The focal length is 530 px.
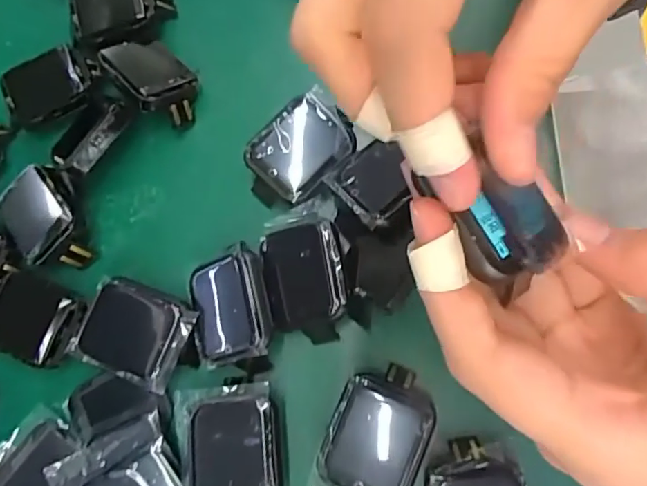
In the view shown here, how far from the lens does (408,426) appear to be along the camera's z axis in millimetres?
200

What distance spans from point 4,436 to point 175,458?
3.01 inches

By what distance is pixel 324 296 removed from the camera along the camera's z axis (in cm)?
20.6

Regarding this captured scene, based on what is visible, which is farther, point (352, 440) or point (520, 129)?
point (352, 440)

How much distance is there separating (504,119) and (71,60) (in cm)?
21.6

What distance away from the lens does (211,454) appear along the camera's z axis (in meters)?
0.207

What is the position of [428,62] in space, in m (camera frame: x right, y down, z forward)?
(0.022, -0.038, 0.108)

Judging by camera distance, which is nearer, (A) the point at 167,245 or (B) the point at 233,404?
(B) the point at 233,404

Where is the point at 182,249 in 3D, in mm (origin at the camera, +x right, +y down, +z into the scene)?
(-63, 2, 242)

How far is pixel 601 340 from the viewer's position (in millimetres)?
153

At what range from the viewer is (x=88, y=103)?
25.3 cm

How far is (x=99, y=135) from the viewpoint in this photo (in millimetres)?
239

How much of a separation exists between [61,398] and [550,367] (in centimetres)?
20.1

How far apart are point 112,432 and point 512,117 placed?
0.192m

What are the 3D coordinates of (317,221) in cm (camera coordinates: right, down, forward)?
(-0.2, -0.9, 21.5)

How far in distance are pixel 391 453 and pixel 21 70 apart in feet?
0.789

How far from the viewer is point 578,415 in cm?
12.3

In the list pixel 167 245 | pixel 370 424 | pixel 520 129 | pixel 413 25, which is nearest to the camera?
pixel 413 25

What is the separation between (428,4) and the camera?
103 millimetres

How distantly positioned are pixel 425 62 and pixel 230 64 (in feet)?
0.577

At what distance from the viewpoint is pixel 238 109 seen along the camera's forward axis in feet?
0.839

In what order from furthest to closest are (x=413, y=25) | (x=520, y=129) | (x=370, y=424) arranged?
(x=370, y=424)
(x=520, y=129)
(x=413, y=25)

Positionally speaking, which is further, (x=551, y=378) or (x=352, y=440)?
(x=352, y=440)
